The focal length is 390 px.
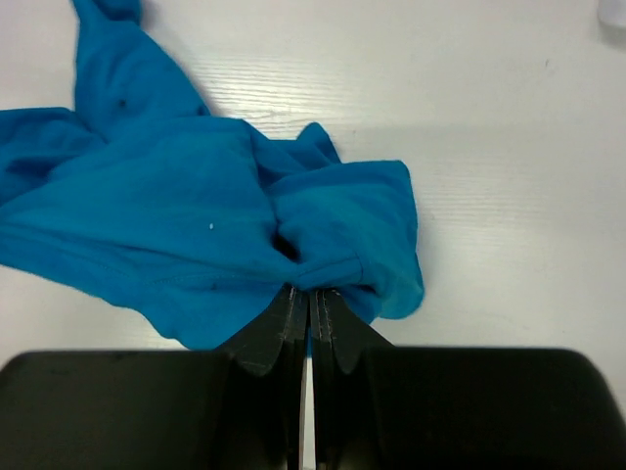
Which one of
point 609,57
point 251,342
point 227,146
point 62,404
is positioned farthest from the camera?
point 609,57

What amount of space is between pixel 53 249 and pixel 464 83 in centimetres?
31.5

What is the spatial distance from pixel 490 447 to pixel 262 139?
25.8 cm

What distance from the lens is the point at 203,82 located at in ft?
1.089

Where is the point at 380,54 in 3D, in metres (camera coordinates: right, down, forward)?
(0.057, -0.144, 0.309)

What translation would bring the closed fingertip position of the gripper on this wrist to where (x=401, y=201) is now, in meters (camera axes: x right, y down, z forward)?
(0.058, -0.041, 0.096)

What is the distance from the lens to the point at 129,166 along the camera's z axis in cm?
26.3

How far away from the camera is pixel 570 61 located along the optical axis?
28.7 centimetres

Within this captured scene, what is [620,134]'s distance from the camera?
0.930 feet

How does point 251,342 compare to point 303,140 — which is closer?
point 251,342

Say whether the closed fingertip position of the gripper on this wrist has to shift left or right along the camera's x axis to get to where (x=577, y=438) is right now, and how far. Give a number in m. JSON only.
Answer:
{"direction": "right", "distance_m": 0.020}

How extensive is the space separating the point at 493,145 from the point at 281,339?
274 mm

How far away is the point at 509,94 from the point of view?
0.966 ft

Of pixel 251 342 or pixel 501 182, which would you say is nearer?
pixel 251 342

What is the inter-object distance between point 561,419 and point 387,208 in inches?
8.38

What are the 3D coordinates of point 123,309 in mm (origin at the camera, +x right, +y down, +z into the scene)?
(-170, 70, 349)

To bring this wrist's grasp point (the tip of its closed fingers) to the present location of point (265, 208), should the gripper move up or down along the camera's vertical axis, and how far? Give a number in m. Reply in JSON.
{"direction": "up", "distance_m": 0.037}

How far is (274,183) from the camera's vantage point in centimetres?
25.9

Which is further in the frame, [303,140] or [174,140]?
[303,140]

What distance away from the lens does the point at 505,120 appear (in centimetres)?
29.6

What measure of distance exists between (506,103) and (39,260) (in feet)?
1.139

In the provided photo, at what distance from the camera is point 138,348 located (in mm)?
348

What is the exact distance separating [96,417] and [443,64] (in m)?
0.332

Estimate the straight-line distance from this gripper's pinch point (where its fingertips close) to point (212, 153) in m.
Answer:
0.144

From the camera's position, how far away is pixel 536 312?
0.969ft

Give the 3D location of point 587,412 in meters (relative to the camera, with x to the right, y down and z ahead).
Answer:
(0.021, 0.014, 0.029)

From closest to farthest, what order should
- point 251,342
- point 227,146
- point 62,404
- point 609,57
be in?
1. point 62,404
2. point 251,342
3. point 227,146
4. point 609,57
